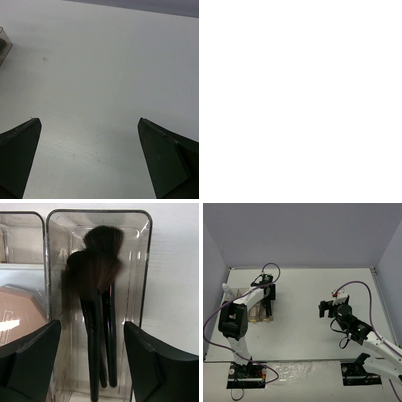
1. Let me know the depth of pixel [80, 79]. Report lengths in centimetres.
41.7
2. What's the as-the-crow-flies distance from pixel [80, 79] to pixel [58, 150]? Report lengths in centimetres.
18.0
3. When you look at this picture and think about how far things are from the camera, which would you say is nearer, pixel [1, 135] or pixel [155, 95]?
pixel [1, 135]
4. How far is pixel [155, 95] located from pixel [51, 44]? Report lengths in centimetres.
32.2
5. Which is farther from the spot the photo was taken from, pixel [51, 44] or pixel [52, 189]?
pixel [51, 44]
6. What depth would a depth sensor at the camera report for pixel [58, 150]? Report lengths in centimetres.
34.1
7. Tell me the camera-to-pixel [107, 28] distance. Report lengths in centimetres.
49.2
